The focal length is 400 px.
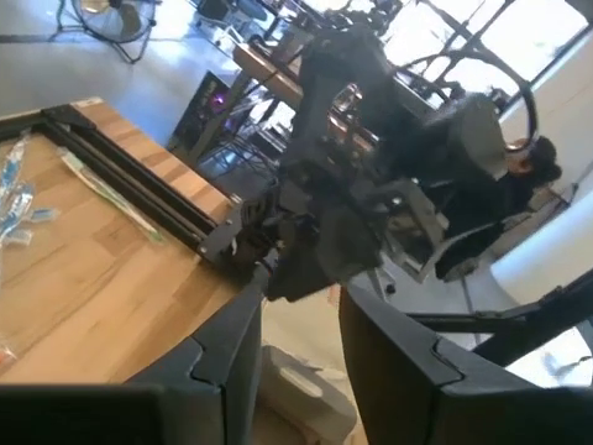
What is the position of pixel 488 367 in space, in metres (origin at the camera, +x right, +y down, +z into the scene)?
(0.030, 0.023, 0.065)

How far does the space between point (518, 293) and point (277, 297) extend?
4.43 m

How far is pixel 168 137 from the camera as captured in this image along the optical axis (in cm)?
245.2

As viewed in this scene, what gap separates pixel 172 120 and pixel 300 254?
2565 mm

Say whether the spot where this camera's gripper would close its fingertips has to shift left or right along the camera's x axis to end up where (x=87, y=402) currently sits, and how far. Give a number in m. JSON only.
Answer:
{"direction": "left", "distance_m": 0.021}

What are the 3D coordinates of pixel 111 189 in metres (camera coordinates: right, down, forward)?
(-0.277, -0.049, 0.582)

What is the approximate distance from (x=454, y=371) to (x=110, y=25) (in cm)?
334.7

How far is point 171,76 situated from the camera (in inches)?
124.53

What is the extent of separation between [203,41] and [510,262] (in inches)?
153.84

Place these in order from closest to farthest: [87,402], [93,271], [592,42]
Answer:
[87,402] → [93,271] → [592,42]

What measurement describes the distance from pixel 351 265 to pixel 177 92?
3028 millimetres

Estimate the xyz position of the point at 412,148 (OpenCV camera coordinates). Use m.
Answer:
(0.102, -0.065, 0.363)

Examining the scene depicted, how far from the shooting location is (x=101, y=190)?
56.9 cm

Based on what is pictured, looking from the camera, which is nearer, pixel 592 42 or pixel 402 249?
pixel 402 249

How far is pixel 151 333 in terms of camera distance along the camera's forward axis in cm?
45.8

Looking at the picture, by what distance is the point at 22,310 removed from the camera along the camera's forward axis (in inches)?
15.01

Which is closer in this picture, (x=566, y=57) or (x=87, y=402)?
(x=87, y=402)

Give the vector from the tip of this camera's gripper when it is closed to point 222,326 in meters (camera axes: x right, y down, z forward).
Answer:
(-0.017, 0.000, -0.034)

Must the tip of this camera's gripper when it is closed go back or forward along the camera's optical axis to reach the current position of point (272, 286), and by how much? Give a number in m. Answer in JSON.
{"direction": "forward", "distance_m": 0.218}

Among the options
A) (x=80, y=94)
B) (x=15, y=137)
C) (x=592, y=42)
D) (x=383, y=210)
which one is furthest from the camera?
(x=592, y=42)

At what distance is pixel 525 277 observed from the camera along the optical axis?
4.06 meters

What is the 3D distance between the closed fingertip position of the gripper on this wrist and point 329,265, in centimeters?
20.4

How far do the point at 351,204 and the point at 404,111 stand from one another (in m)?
0.13

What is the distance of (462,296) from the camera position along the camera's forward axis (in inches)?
141.03

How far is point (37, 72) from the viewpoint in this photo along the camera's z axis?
2122mm

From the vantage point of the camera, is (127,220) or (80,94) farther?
(80,94)

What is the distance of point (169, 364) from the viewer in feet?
0.20
